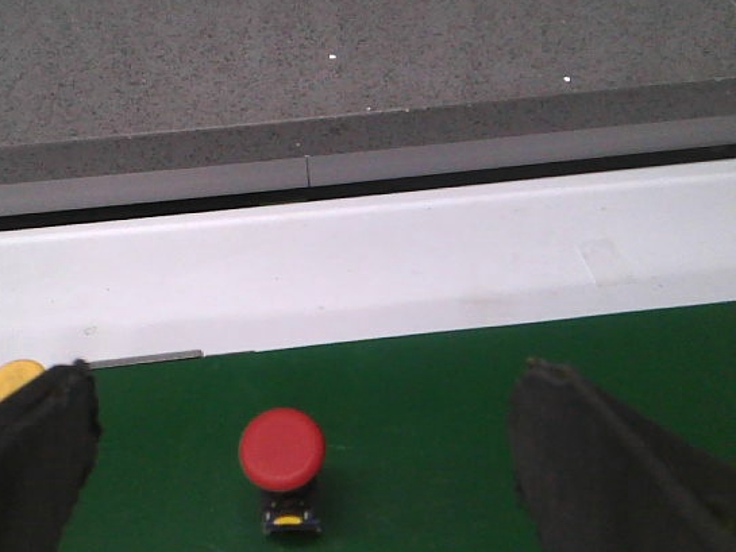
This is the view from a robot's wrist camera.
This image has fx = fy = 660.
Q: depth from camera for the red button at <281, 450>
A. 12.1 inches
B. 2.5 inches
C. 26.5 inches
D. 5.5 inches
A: A
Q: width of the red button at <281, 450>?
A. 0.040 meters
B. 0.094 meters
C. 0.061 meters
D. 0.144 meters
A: A
